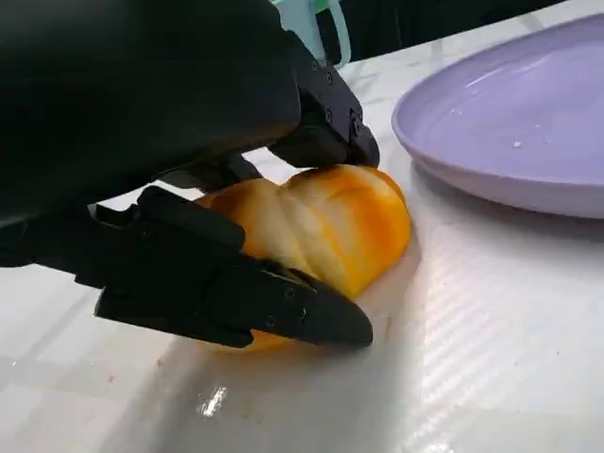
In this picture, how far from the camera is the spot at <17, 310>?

0.233 metres

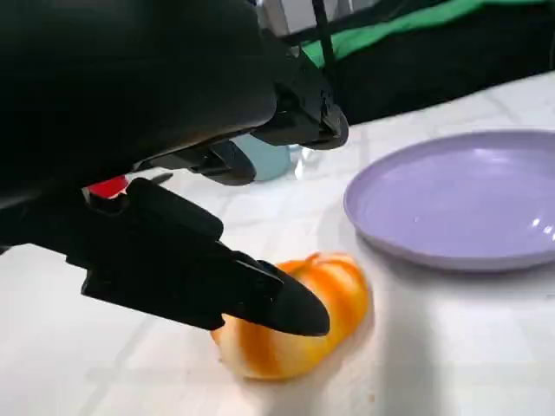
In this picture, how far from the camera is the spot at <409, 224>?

0.288 metres

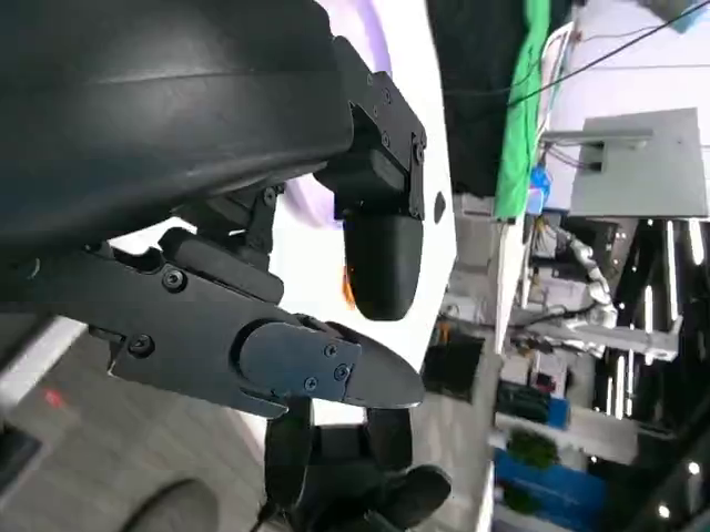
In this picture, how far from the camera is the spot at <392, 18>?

0.466 metres

